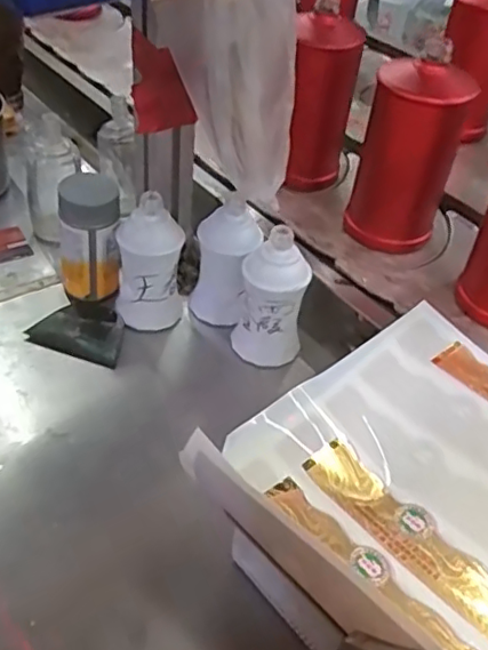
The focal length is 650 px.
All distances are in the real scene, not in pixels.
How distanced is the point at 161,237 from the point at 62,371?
0.453 ft

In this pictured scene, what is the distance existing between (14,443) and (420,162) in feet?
1.387

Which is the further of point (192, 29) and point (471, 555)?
point (192, 29)

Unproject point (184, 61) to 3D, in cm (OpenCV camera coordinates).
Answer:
(-4.4, -19.5, 48.0)

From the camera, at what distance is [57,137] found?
2.000ft

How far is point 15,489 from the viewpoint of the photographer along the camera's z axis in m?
0.444

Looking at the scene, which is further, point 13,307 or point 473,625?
point 13,307

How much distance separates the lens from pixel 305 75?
655 millimetres

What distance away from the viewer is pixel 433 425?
17.84 inches

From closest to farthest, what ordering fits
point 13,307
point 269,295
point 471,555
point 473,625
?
point 473,625 < point 471,555 < point 269,295 < point 13,307

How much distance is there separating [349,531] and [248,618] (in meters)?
0.085

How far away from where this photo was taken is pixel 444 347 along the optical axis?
50.3 cm

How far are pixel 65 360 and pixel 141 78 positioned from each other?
0.243 metres

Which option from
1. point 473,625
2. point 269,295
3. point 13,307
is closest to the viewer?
point 473,625

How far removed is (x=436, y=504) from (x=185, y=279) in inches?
12.51

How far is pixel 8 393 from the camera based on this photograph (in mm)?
507

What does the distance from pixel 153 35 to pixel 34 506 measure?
0.361 metres

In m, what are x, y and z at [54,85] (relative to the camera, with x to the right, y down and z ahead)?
(-0.266, -0.336, 0.903)

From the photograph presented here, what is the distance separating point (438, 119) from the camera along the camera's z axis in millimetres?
570

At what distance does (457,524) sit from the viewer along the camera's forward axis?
1.322 ft

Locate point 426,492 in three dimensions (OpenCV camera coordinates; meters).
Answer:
(0.116, 0.107, 0.415)

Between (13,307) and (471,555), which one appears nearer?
(471,555)

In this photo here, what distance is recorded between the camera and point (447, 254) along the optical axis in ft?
2.182
